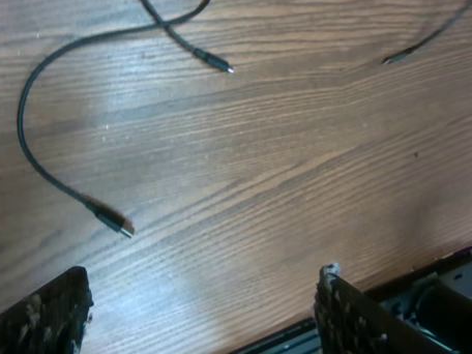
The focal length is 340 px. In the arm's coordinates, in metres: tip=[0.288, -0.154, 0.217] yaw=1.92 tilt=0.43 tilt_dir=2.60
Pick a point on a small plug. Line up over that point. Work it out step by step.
Small plug: pixel (208, 57)
Where the gripper would land: (121, 159)
Gap right in the picture: about 0.080 m
Gap up in the picture: about 0.093 m
Picture right, in the arm's axes = (cos(yaw), sin(yaw)) = (cos(1.92), sin(1.92)) = (-0.342, 0.940)
Picture up, in the arm's axes = (-sin(yaw), cos(yaw)) = (-0.940, -0.342)
Move = gap right * picture right + gap up * picture up = 0.080 * (-0.342, 0.940) + 0.093 * (-0.940, -0.342) = (-0.115, 0.043) m
New position = tip + move = (0.288, -0.154) + (-0.115, 0.043) = (0.173, -0.111) m
Length of the move = sqrt((-0.115)^2 + 0.043^2) = 0.123 m
Lined up to begin with (within 0.02 m)? 0.123 >= 0.02, so no
